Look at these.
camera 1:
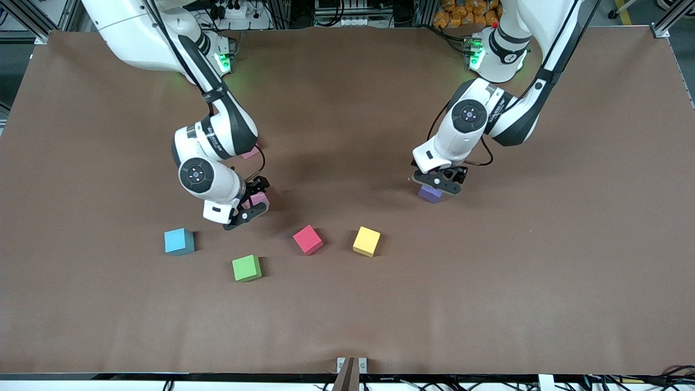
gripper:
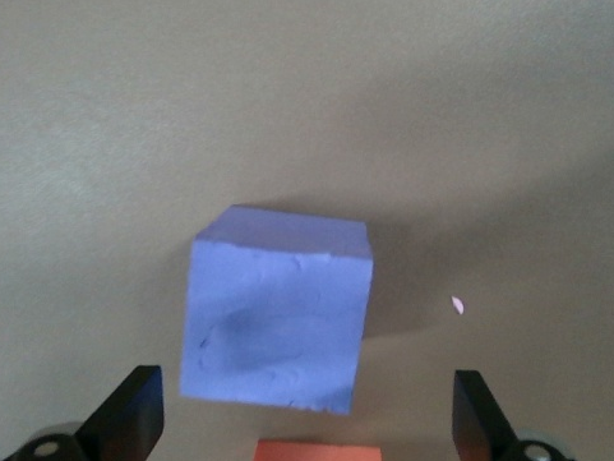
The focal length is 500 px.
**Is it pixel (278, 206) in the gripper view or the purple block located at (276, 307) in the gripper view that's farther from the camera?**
pixel (278, 206) in the gripper view

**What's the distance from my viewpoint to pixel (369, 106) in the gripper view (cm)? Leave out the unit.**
21.2

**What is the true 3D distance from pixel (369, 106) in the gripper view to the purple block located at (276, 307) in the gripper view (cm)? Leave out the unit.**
9.7

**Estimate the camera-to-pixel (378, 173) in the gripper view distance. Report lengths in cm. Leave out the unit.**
21.8

